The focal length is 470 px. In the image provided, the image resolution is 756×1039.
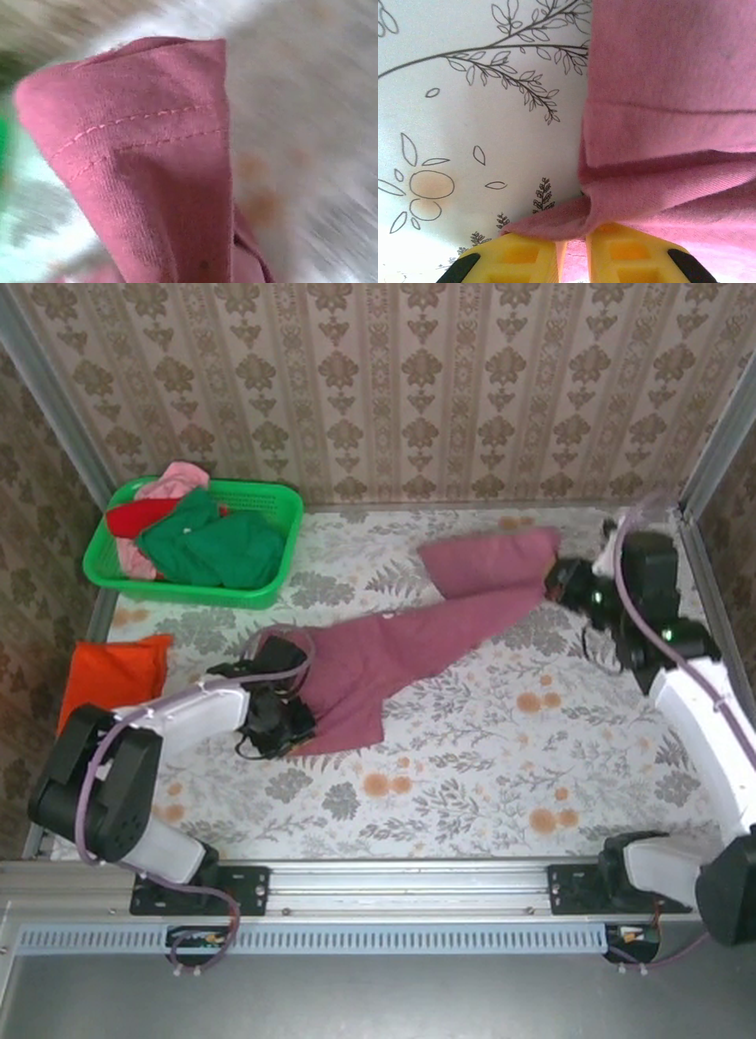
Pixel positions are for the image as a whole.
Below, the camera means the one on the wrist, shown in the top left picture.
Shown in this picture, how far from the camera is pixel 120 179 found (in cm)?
10.5

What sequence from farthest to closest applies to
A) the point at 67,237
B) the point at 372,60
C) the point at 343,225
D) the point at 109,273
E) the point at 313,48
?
the point at 67,237 > the point at 109,273 > the point at 313,48 > the point at 372,60 > the point at 343,225

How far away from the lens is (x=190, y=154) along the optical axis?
0.11 m

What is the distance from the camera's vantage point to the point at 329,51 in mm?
388

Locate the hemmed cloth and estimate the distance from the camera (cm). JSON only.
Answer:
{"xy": [149, 161], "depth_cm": 11.1}

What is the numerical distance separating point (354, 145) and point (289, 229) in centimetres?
7.8

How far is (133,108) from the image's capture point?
11.0 cm

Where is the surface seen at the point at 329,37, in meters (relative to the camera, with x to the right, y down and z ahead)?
(0.116, -0.086, 0.392)

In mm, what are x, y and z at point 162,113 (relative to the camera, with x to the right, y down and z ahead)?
(-6, -7, 112)

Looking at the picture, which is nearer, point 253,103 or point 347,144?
point 347,144

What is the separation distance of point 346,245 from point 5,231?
0.40m

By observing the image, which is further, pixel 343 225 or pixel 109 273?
pixel 109 273

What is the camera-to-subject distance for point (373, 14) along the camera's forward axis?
37.7 centimetres

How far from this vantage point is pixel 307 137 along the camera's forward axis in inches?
14.63

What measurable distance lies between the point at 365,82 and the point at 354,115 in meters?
0.03

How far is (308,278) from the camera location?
1.089ft

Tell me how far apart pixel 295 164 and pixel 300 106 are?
0.164 feet

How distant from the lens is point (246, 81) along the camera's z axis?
42.6 cm
